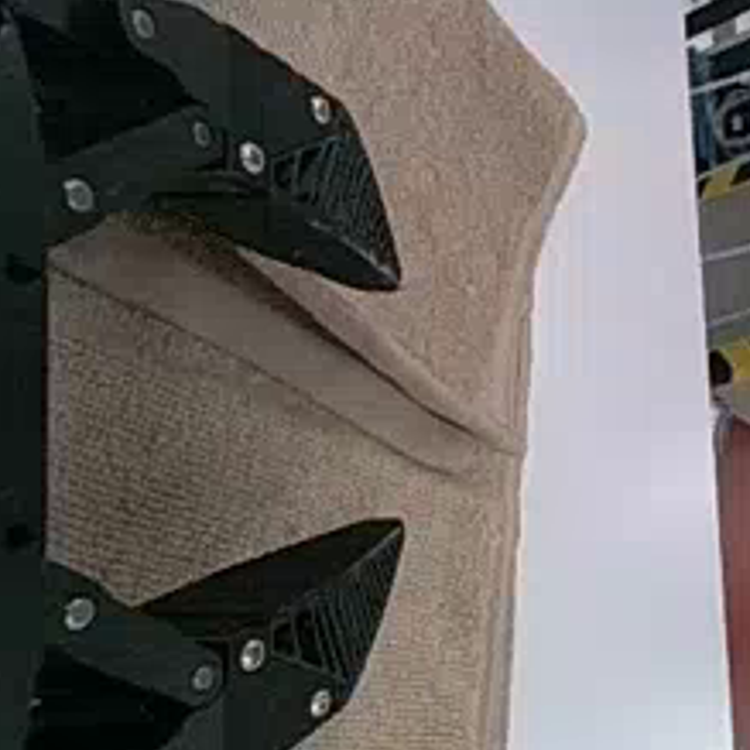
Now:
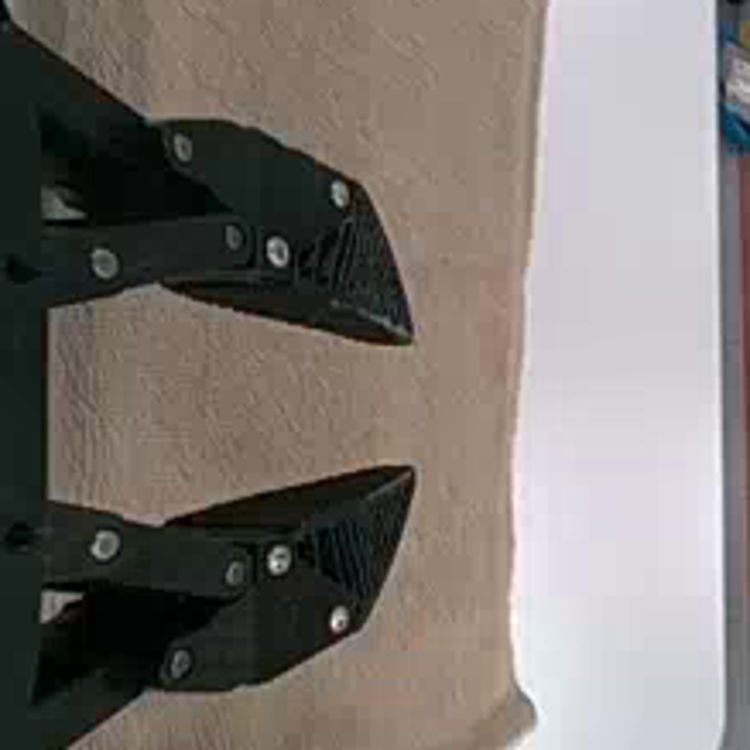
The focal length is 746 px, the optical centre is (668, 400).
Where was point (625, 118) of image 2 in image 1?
out of view
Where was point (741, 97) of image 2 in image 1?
hidden
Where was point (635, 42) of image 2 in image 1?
out of view
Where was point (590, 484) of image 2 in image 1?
out of view
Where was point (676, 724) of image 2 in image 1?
out of view
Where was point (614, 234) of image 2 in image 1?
out of view
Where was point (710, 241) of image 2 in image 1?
out of view
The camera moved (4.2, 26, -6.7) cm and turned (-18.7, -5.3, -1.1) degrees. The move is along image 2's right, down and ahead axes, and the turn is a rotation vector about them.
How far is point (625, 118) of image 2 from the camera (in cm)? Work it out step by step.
Same point in image 1: out of view, so can't triangulate
Depth ≈ 43.0 cm
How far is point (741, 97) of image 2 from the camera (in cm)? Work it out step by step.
Same point in image 1: hidden, so can't triangulate
Depth ≈ 206.8 cm
